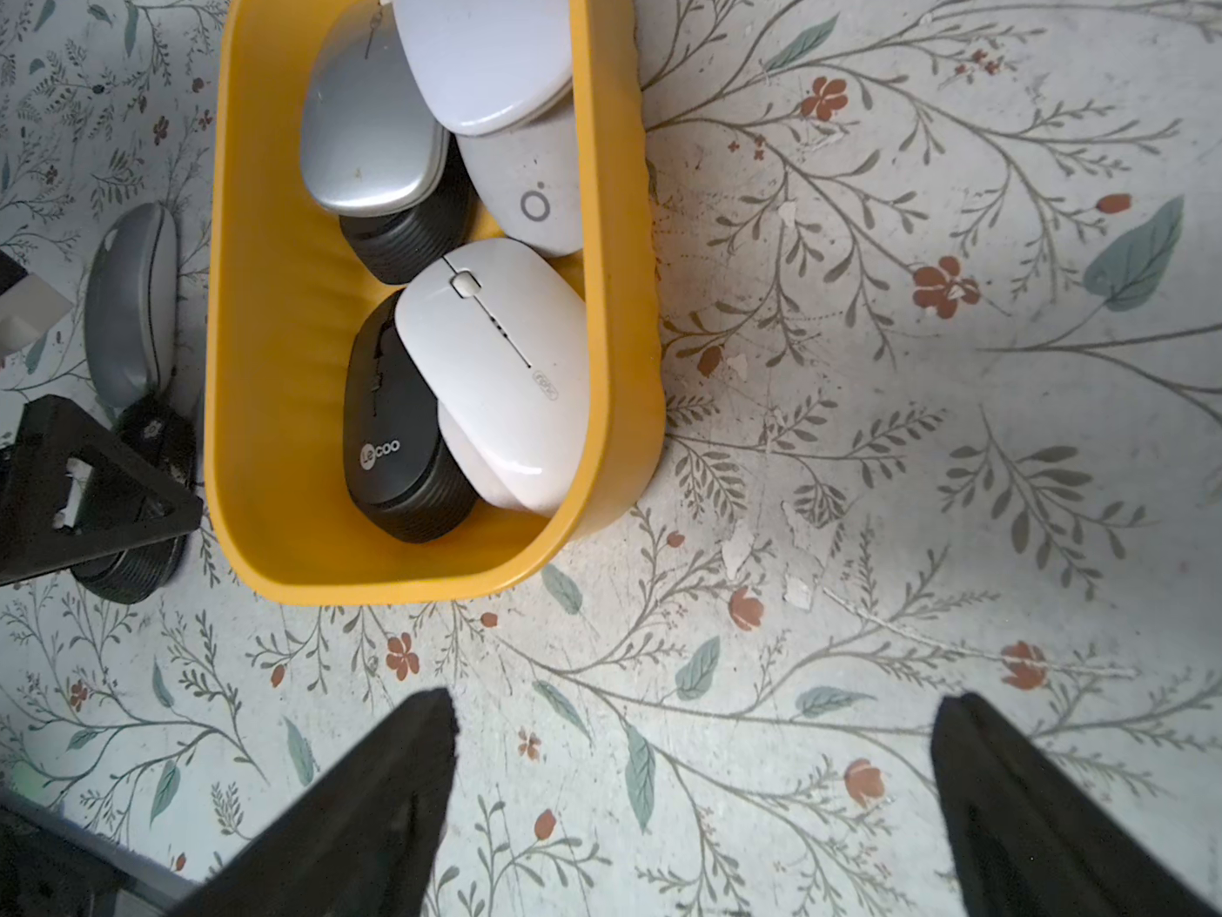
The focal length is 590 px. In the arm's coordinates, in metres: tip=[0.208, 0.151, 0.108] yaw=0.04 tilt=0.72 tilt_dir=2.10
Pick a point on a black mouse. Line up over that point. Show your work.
Black mouse: pixel (408, 488)
Spot straight below the gripper: (823, 609)
Offset right in the image ≈ -0.143 m
Offset up in the image ≈ 0.035 m
Image right, in the arm's axes = (cos(yaw), sin(yaw)) = (cos(0.04), sin(0.04)) = (0.999, 0.040)
Image up, in the arm's axes = (-sin(yaw), cos(yaw)) = (-0.040, 0.999)
Move = offset right × image right + offset up × image up = -0.143 × (0.999, 0.040) + 0.035 × (-0.040, 0.999) = (-0.144, 0.029) m
Goal = tip + move = (0.208, 0.151) + (-0.144, 0.029) = (0.064, 0.180) m
Distance to move = √((-0.144)² + 0.029²) = 0.147 m
Already lined up (within 0.02 m)? 0.147 ≥ 0.02, so no
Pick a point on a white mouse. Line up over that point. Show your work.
White mouse: pixel (490, 318)
Spot straight below the gripper: (823, 609)
Offset right in the image ≈ -0.097 m
Offset up in the image ≈ 0.086 m
Image right, in the arm's axes = (cos(yaw), sin(yaw)) = (cos(0.04), sin(0.04)) = (0.999, 0.040)
Image up, in the arm's axes = (-sin(yaw), cos(yaw)) = (-0.040, 0.999)
Move = offset right × image right + offset up × image up = -0.097 × (0.999, 0.040) + 0.086 × (-0.040, 0.999) = (-0.100, 0.082) m
Goal = tip + move = (0.208, 0.151) + (-0.100, 0.082) = (0.108, 0.233) m
Distance to move = √((-0.100)² + 0.082²) = 0.129 m
Already lined up (within 0.02 m)? 0.129 ≥ 0.02, so no
